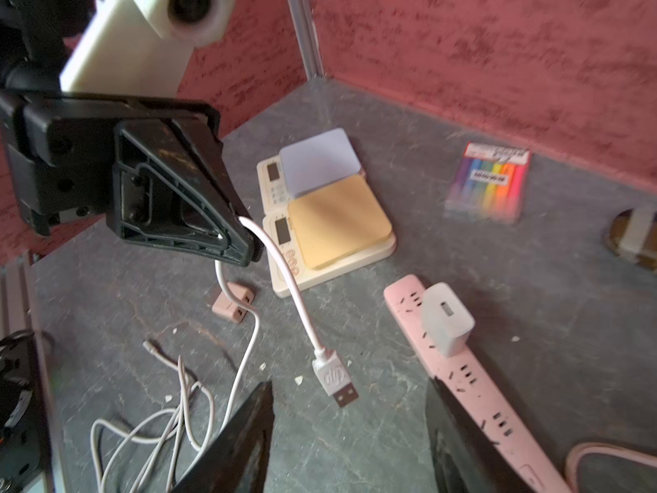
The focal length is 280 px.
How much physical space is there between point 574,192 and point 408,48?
0.376 m

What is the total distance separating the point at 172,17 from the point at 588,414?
0.405 meters

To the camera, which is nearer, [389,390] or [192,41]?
[192,41]

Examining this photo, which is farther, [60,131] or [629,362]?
[629,362]

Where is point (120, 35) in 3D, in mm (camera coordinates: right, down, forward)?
(-91, -87, 126)

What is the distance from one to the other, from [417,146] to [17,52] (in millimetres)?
476

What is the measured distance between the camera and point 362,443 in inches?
10.70

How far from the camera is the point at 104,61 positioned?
131mm

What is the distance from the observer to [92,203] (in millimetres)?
155

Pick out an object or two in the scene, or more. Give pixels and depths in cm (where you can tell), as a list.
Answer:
- charger [445, 320]: 23.3 cm
- plug [334, 376]

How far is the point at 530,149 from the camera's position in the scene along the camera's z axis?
0.443m

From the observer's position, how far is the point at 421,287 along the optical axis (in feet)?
1.034

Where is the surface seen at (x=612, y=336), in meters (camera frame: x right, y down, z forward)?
(0.294, 0.087, 0.268)

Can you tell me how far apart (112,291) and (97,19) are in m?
0.442

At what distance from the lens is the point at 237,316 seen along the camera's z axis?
36.4cm

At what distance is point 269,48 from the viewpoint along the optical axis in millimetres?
665

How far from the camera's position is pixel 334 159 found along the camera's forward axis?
1.528 ft

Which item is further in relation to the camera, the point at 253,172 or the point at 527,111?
the point at 253,172
